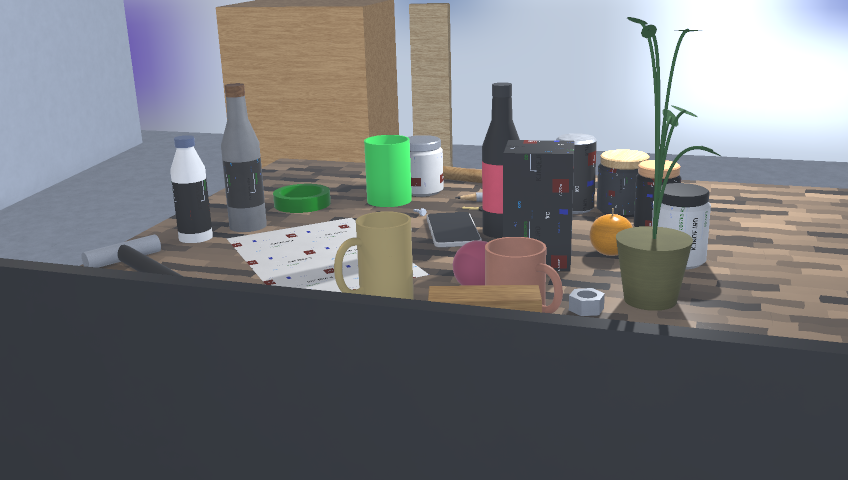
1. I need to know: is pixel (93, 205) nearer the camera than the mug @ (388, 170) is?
no
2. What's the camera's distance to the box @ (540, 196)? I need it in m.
1.20 m
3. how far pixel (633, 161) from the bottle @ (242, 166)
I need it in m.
0.62 m
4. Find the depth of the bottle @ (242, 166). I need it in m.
1.39 m
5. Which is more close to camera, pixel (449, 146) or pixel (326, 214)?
pixel (326, 214)
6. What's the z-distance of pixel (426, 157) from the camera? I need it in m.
1.56 m
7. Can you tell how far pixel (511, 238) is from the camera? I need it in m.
1.10 m
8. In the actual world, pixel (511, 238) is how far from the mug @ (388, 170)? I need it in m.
0.46 m
